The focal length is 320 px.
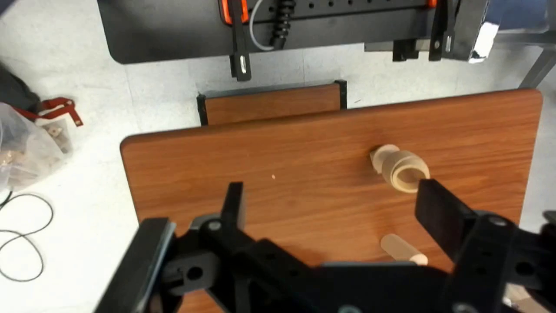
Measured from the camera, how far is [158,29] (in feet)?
1.29

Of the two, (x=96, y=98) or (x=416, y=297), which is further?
(x=96, y=98)

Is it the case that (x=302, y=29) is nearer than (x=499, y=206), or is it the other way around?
(x=302, y=29)

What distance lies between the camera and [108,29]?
1.263 ft

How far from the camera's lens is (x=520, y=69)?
1.33 m

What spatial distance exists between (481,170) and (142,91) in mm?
1061

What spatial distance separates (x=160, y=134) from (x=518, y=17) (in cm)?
52.5

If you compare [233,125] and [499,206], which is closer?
[233,125]

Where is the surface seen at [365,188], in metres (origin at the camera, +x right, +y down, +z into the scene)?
(0.131, 0.047, 0.475)

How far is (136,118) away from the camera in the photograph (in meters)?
1.17

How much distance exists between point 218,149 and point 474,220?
341 mm

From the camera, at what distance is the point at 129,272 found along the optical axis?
90 mm

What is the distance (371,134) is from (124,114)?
0.99 m

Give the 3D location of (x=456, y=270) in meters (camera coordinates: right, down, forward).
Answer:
(0.048, 0.030, 0.085)

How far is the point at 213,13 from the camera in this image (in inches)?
15.63

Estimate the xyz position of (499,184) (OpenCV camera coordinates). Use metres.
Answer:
(0.353, 0.044, 0.508)

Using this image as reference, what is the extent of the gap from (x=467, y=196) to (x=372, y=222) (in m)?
0.16

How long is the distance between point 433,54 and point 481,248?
15.70 inches

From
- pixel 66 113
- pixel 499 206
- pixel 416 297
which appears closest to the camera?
pixel 416 297

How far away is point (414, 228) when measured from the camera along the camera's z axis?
50.4 cm

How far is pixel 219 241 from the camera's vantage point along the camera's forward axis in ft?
0.34

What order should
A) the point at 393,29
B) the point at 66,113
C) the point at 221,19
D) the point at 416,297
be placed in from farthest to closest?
the point at 66,113 → the point at 393,29 → the point at 221,19 → the point at 416,297

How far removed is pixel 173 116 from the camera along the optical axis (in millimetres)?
1185
